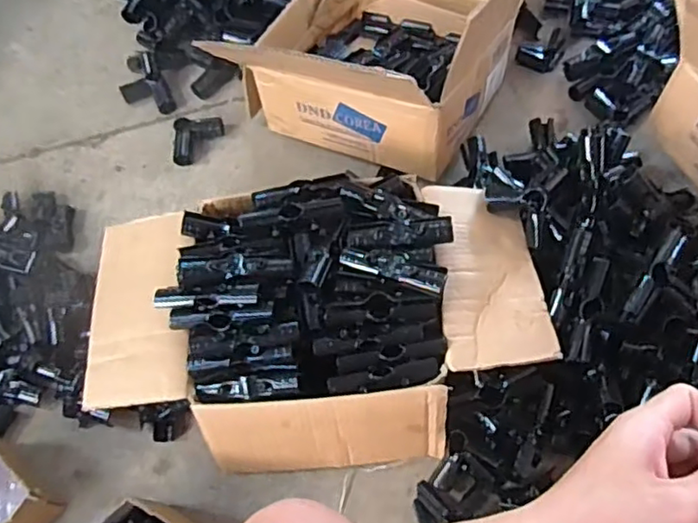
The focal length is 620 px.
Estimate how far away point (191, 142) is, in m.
1.030
